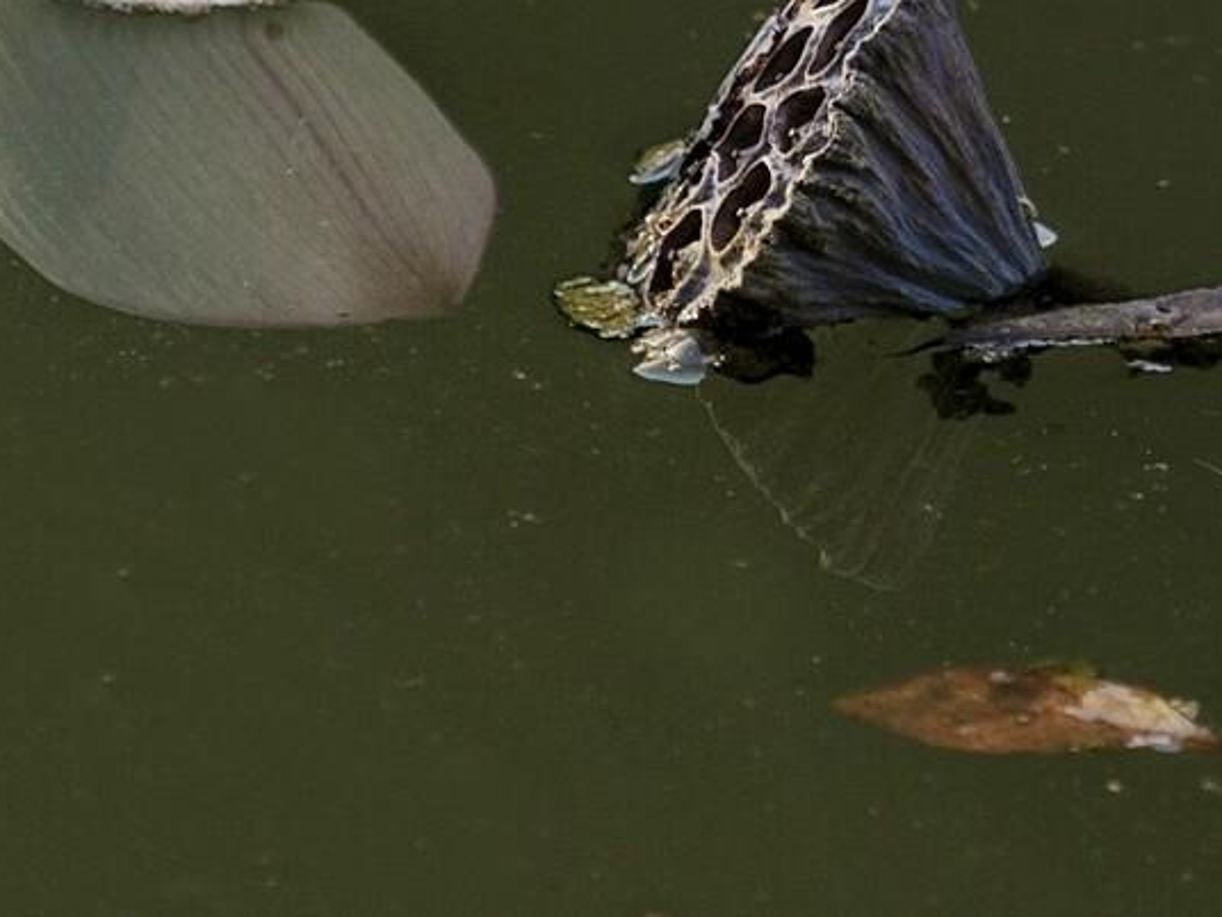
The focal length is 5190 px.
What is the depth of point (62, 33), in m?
0.948
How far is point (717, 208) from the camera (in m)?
0.869
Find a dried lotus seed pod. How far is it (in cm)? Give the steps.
Pixel: (842, 165)
Edges: (705, 329), (951, 5)
Span in the image = sqrt((951 - 705)**2 + (329 - 5)**2) = 407 px
Real span ~ 6.8 cm
Distance from the camera = focal length * real span / span in the image = 5190 * 6.8 / 407 = 86.7 cm
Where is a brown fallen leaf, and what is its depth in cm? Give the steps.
Pixel: (1031, 712)
Edges: (835, 701), (1220, 735)
Span in the image = sqrt((1220 - 835)**2 + (735 - 701)**2) = 386 px
Real span ~ 6.0 cm
Distance from the camera = focal length * real span / span in the image = 5190 * 6.0 / 386 = 80.7 cm
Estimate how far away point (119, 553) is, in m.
0.833
